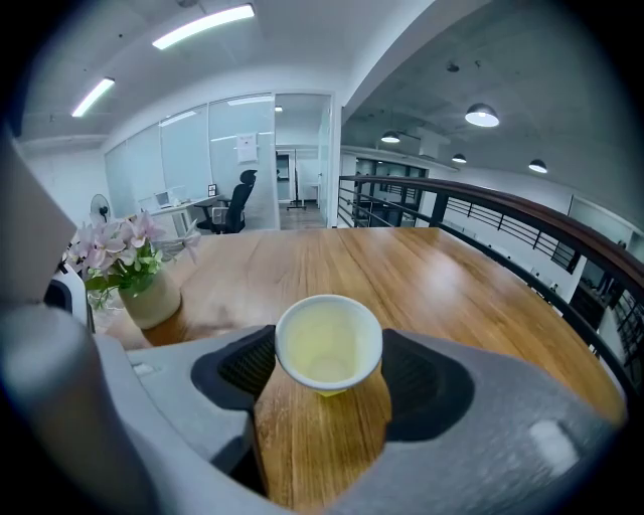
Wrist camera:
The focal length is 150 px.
[request] From the camera, how far is the surface at (237, 122)? Roughly is fine.
[reply] From where the picture was taken, the surface at (237, 122) is about 1.8 m away.
[request] What's the camera's distance to the surface at (257, 189)? Roughly is fine.
[reply] The surface at (257, 189) lies at roughly 2.4 m from the camera.
[request] What's the distance from my viewpoint to the surface at (399, 158)? Roughly is fine.
[reply] Looking through the camera, the surface at (399, 158) is about 4.5 m away.
[request] From this vantage point, how far off is the surface at (412, 233)? Roughly is fine.
[reply] The surface at (412, 233) has a depth from the camera of 0.5 m.
[request] Work out how far the surface at (255, 160) is from the camera's viewpoint. Roughly is fine.
[reply] From the viewpoint of this photo, the surface at (255, 160) is 2.2 m away.
[request] Which of the surface at (327, 355) and the surface at (250, 130) is the camera farther from?
[reply] In this photo, of the surface at (327, 355) and the surface at (250, 130), the more distant one is the surface at (250, 130).
